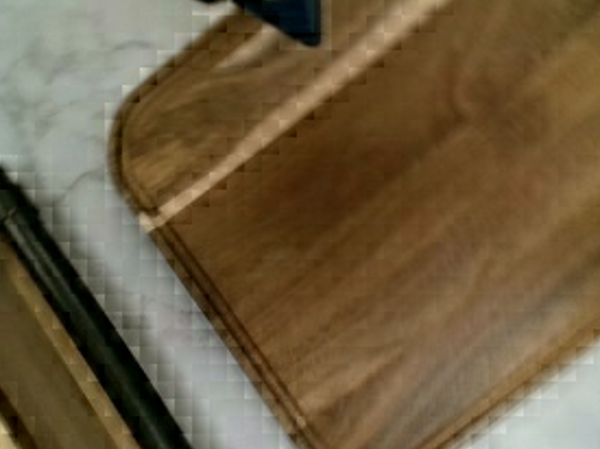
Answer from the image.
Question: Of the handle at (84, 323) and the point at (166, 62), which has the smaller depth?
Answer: the handle at (84, 323)

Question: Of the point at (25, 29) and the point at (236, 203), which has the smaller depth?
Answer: the point at (236, 203)

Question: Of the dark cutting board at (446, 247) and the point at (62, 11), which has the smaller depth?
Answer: the dark cutting board at (446, 247)

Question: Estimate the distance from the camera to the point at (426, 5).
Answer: 44.9cm

